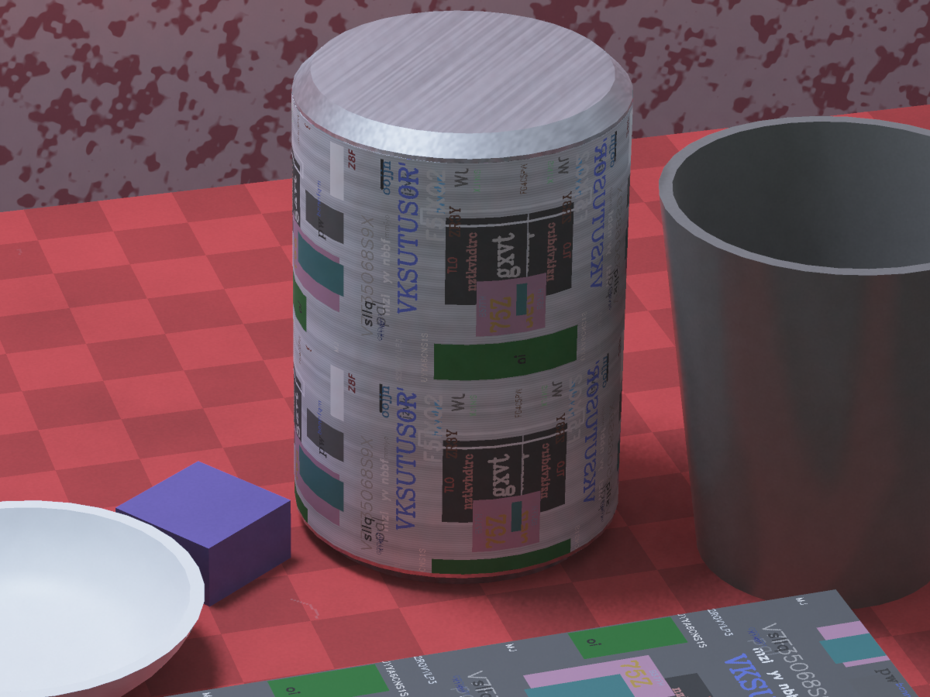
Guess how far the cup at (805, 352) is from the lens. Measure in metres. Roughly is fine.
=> 0.81
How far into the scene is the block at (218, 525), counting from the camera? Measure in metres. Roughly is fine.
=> 0.85
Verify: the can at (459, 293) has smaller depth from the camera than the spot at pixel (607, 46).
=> Yep.
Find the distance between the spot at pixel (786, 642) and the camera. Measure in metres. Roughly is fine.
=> 0.79
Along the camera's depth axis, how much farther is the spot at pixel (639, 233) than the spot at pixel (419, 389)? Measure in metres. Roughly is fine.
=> 0.18
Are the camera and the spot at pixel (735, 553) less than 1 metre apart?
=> Yep.
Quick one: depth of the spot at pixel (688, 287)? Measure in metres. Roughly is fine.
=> 0.82
